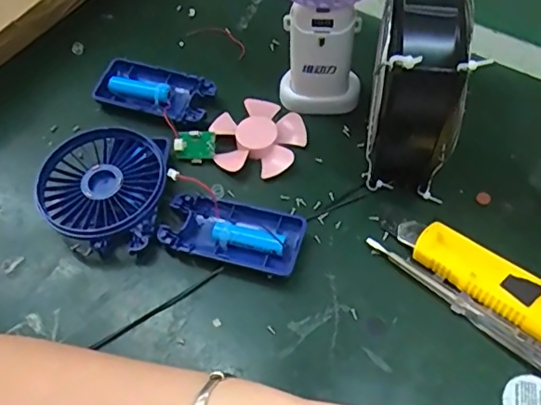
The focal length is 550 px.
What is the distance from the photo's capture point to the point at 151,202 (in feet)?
1.214

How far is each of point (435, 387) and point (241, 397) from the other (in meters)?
0.129

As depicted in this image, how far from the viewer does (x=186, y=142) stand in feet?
1.340

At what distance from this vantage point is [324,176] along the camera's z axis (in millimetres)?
400

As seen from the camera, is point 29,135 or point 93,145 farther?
point 29,135

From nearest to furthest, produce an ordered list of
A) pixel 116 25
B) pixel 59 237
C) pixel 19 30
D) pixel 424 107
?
pixel 424 107 → pixel 59 237 → pixel 19 30 → pixel 116 25

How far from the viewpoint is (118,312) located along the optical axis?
1.152 ft

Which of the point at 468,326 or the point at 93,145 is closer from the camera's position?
the point at 468,326

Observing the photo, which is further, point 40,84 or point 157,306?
point 40,84

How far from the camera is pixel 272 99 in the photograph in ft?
1.442

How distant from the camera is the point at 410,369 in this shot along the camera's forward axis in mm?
326

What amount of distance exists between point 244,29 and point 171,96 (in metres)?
0.101

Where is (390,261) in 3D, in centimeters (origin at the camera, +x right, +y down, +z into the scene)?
(7.9, 3.9, 35.9)

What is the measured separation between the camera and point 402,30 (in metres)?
0.313

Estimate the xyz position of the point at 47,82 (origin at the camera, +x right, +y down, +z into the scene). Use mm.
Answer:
(-192, -104, 473)

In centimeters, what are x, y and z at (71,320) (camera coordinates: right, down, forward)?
(-12.8, 7.5, 35.1)

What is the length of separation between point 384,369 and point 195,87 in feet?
0.834

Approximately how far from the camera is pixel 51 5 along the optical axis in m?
0.465

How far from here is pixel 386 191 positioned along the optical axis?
0.388 m

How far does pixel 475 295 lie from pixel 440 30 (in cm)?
15.9

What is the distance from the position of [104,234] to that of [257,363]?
13.0 centimetres

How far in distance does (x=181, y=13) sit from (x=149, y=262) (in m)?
0.250

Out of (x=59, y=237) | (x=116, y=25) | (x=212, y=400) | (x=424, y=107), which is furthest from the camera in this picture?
(x=116, y=25)
